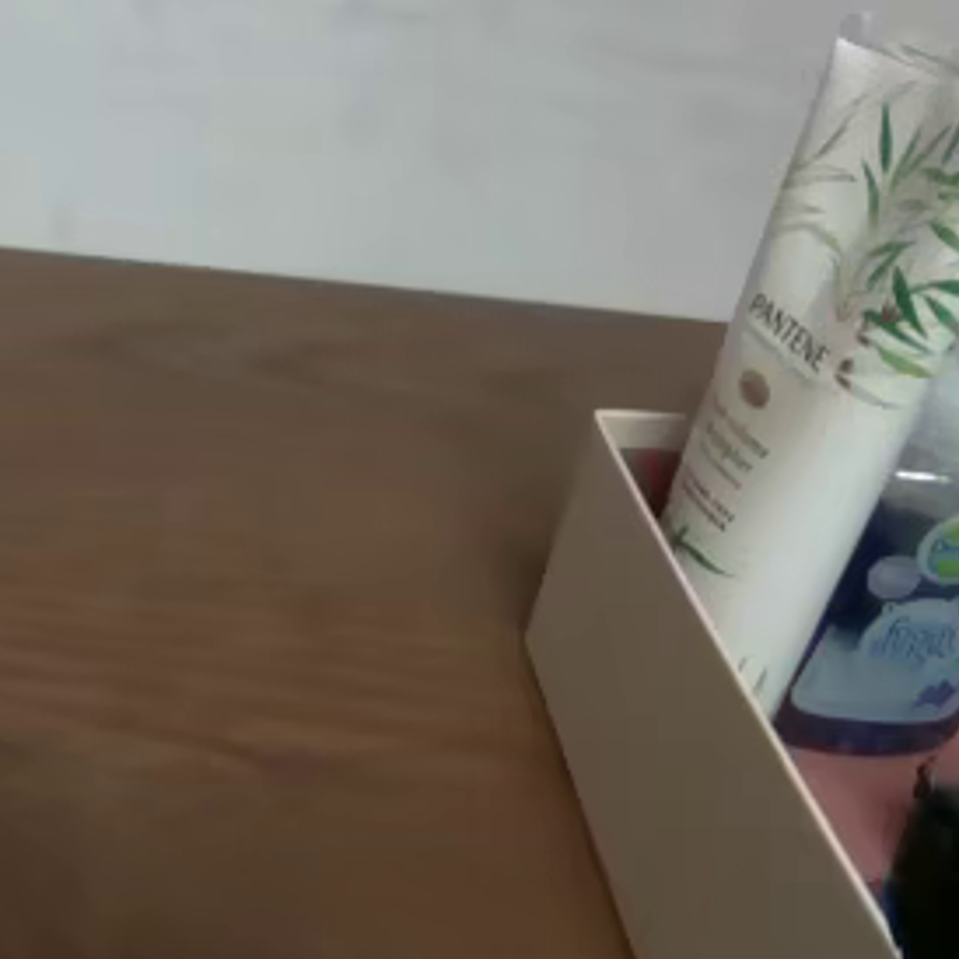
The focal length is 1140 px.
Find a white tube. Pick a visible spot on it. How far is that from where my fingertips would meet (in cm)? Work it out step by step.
Where the fingertips would meet: pixel (318, 853), depth ≈ 9.5 cm
White tube: pixel (932, 131), depth ≈ 24.4 cm
Forward = object depth - fingertip depth = 24.4 - 9.5 = 14.9 cm
Right of the fingertips ≈ 13.1 cm
Down from the fingertips ≈ -10.3 cm
Distance = √(forward² + right² + down²) = √(14.9² + 13.1² + (-10.3)²) = 22.4 cm
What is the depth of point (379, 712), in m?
0.35
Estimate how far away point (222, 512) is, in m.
0.42
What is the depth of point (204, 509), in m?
0.43
